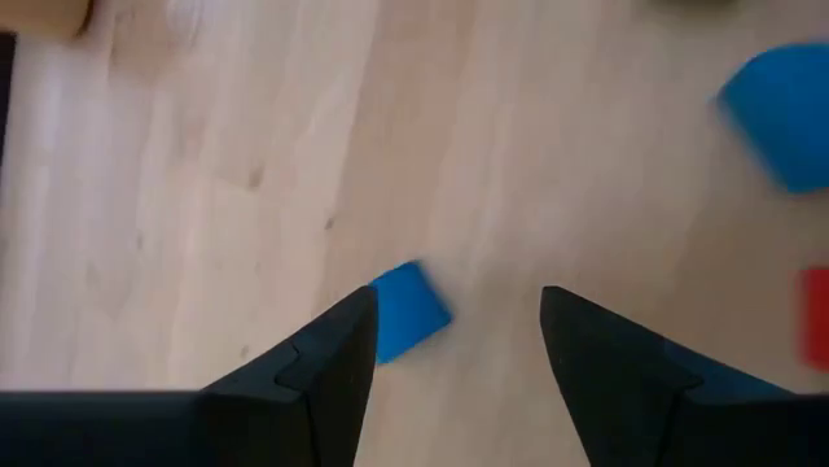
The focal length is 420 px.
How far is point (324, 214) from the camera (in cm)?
19.6
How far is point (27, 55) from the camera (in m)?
0.297
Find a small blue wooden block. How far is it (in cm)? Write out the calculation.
Pixel: (408, 309)
Opposite edges: (376, 277), (418, 343)
Size in the image = √((418 − 376)² + (343 − 277)²) = 78 px
Real size ≈ 3.0 cm
Distance from the camera = focal length × real size / size in the image = 420 × 3.0 / 78 = 16.2 cm
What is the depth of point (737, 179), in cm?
13.4
